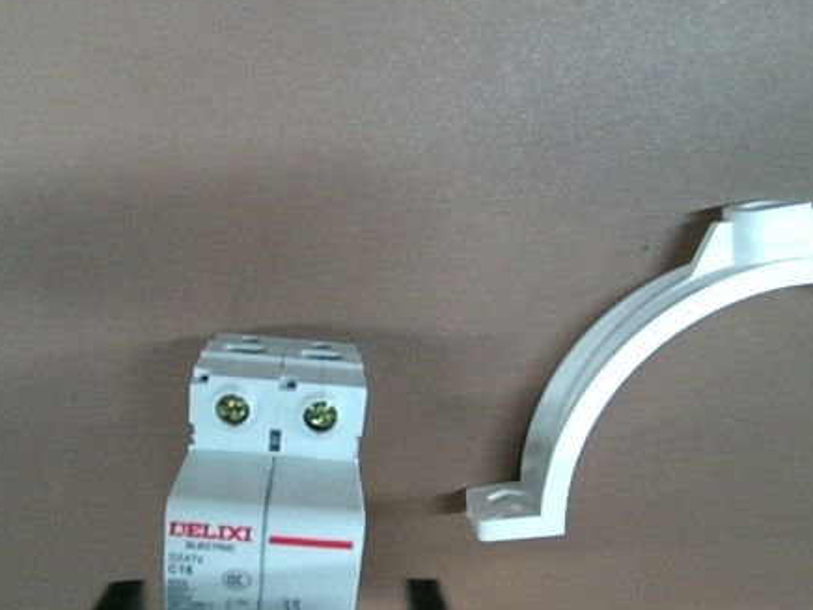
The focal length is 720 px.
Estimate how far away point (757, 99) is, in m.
0.166
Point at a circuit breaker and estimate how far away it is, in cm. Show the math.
Location: (271, 517)
Edge pixels: (165, 530), (364, 543)
Apparent span = √((364 − 165)² + (543 − 530)²) = 199 px
Actual span ≈ 3.5 cm
Depth = focal length × actual span ÷ apparent span = 720 × 3.5 ÷ 199 = 12.7 cm
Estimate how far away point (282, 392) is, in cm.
14.2
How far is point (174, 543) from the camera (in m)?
0.127
